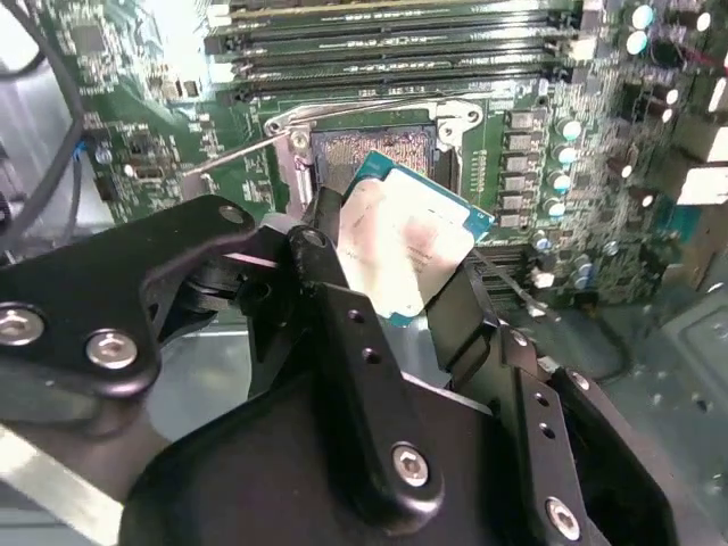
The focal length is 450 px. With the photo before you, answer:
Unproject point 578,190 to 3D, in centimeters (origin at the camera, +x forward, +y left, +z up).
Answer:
(23.2, -11.2, 4.1)

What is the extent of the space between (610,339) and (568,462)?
0.195 metres

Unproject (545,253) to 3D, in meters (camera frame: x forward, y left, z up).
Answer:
(0.246, -0.100, 0.009)

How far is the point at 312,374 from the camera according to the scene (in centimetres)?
8.2

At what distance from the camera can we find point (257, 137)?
0.718ft

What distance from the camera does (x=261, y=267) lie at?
107mm

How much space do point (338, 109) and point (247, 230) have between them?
0.123 meters

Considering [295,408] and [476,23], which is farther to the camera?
[476,23]

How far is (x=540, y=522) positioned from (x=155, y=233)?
0.276ft

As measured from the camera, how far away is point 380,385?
7.5 centimetres

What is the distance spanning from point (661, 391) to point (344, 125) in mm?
199

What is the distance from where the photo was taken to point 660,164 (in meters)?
0.219

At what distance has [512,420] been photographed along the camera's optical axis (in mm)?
89

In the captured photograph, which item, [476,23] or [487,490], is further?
[476,23]

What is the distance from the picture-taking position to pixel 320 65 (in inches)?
7.80

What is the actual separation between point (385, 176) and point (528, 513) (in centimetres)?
9.7

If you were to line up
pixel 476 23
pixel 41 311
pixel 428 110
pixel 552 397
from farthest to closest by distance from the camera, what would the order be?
pixel 428 110
pixel 476 23
pixel 552 397
pixel 41 311

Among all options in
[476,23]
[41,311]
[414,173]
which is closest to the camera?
[41,311]

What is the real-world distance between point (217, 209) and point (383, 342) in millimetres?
52

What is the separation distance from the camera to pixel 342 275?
10.6 cm

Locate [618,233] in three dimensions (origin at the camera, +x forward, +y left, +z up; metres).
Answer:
(0.246, -0.141, 0.020)

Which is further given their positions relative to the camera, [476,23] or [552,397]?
[476,23]

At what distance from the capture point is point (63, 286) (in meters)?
0.068
